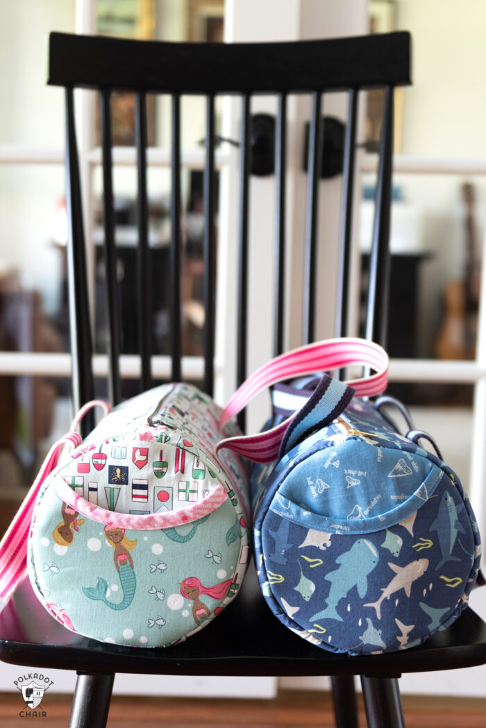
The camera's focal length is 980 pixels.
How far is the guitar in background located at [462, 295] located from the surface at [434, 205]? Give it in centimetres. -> 46
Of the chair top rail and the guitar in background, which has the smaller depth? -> chair top rail
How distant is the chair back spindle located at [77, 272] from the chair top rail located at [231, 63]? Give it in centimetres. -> 32
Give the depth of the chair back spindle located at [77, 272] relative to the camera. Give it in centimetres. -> 118
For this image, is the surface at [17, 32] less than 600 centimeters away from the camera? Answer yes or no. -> Yes.
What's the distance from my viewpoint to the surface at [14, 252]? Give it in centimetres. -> 437
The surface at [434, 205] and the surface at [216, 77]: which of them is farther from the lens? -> surface at [434, 205]
